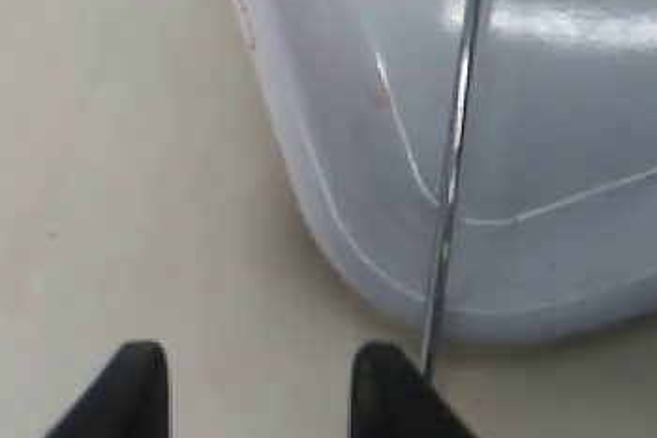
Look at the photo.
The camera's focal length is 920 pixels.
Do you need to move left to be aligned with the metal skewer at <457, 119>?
No.
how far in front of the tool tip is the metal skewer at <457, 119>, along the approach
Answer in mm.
51 mm.
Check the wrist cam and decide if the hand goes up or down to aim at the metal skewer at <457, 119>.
Up.
